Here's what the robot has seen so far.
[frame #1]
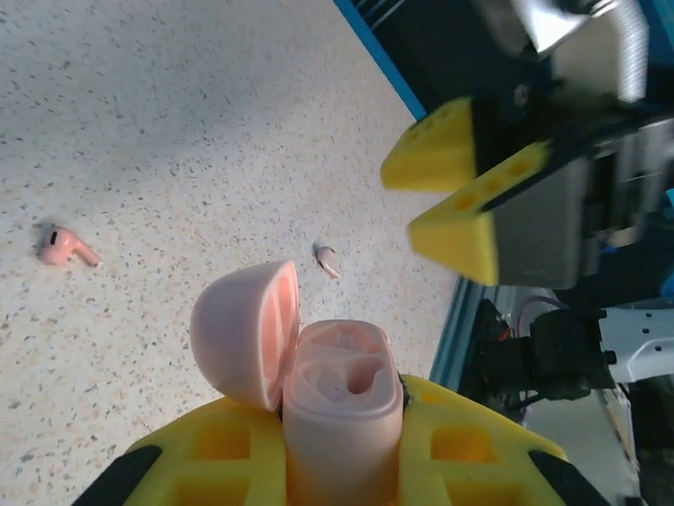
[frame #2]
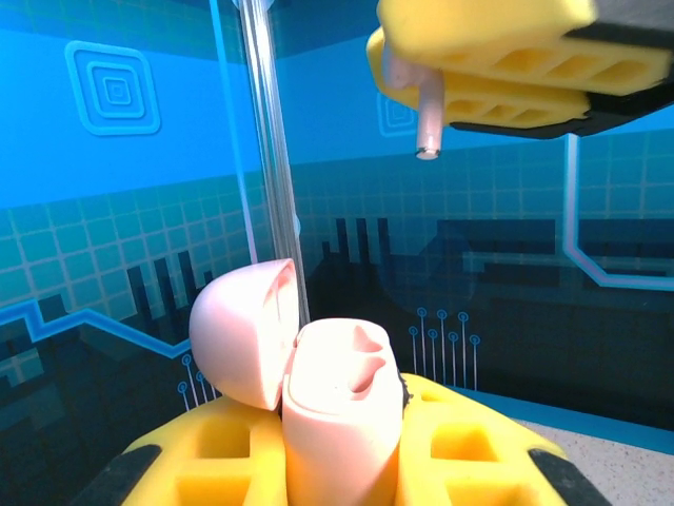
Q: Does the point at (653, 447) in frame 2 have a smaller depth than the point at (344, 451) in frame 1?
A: No.
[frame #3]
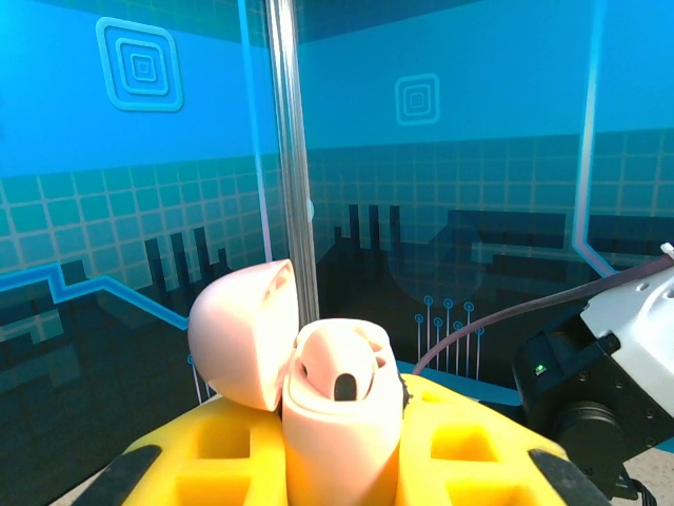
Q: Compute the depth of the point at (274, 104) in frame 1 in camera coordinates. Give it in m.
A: Around 0.410m.
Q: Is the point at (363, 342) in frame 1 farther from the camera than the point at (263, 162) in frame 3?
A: No.
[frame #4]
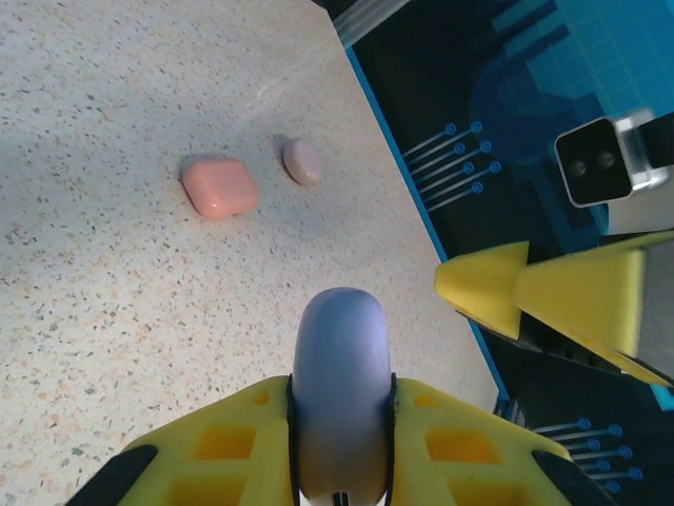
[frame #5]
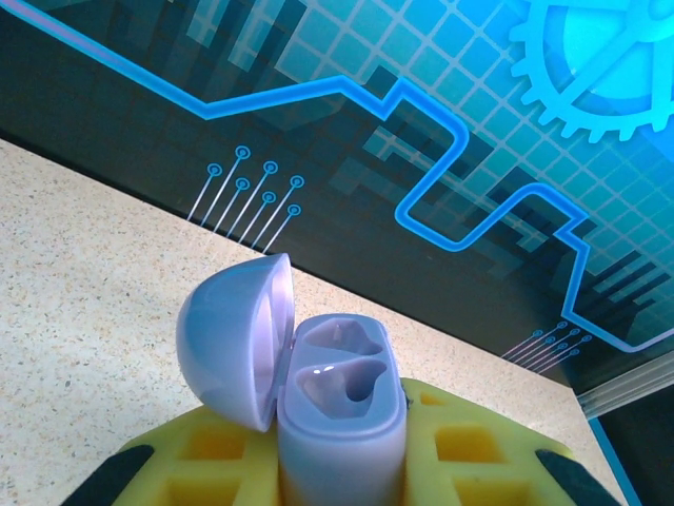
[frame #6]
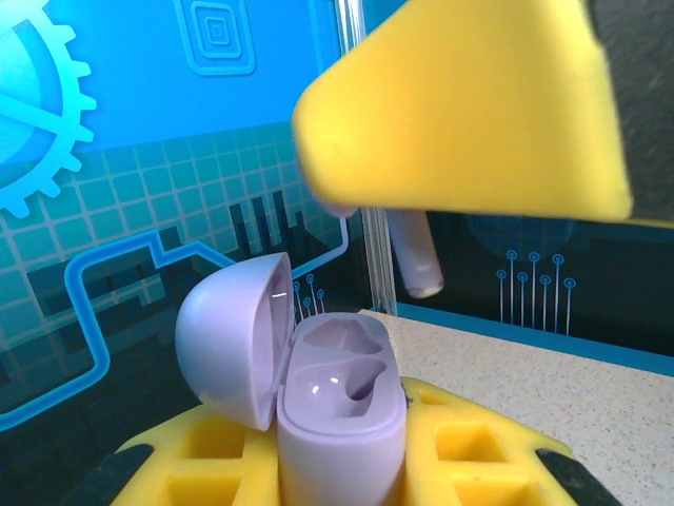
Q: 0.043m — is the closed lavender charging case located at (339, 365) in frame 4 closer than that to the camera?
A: No.
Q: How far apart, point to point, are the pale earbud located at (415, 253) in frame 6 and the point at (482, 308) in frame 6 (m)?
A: Around 0.771m.
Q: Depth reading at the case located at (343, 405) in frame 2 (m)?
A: Around 0.064m.
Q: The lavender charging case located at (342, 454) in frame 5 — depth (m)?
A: Around 0.060m.
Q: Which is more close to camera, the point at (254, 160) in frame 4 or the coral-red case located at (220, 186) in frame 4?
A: The coral-red case located at (220, 186) in frame 4.
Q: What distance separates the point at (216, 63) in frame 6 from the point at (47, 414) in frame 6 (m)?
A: Around 0.485m.
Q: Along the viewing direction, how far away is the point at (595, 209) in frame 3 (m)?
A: Around 0.559m.
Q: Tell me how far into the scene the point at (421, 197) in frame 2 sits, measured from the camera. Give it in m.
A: Around 0.674m.
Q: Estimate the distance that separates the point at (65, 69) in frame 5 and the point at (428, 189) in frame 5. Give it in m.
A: Around 0.421m.
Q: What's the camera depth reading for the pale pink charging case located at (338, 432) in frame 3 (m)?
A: Around 0.063m.
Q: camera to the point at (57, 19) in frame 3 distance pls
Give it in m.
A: Around 0.481m.
